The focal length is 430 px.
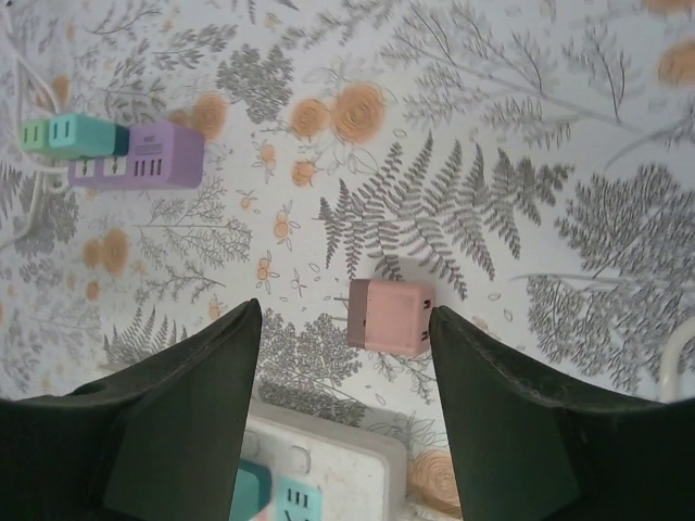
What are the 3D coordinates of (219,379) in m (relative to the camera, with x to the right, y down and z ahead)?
(-0.031, 0.029, 0.101)

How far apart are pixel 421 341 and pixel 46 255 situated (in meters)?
0.475

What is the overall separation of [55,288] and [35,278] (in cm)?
5.1

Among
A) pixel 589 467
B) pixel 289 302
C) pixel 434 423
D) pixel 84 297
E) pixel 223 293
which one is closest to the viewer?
pixel 589 467

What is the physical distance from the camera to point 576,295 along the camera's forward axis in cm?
21.7

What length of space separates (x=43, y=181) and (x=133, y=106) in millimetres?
170

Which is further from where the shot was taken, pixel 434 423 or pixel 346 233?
pixel 346 233

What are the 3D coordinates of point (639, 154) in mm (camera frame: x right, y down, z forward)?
(140, -50, 205)

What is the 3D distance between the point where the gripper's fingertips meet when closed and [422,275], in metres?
0.119

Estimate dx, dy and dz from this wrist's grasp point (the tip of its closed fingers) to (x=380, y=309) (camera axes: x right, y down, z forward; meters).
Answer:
(0.019, 0.010, 0.093)

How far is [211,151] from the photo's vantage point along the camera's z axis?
357mm

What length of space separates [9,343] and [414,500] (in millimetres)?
550

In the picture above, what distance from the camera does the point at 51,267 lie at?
48.8 centimetres

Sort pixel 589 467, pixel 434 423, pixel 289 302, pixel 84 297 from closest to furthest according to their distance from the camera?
pixel 589 467 → pixel 434 423 → pixel 289 302 → pixel 84 297

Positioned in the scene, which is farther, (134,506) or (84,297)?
(84,297)

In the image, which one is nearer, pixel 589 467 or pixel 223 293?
pixel 589 467

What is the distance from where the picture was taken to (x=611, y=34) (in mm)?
212

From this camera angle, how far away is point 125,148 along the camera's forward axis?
36.2cm

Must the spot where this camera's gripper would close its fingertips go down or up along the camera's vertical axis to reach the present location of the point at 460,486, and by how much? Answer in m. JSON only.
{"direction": "down", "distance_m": 0.038}

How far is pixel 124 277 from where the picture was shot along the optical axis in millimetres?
414

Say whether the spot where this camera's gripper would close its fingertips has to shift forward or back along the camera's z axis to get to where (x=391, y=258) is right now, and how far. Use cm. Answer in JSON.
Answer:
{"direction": "forward", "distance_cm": 12.0}

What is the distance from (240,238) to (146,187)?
4.38 inches

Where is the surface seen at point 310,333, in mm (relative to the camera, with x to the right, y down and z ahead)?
(-28, 53, 300)

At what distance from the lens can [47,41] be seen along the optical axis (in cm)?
50.7

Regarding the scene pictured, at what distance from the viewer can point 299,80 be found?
1.022 ft

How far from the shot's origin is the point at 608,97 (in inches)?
8.33
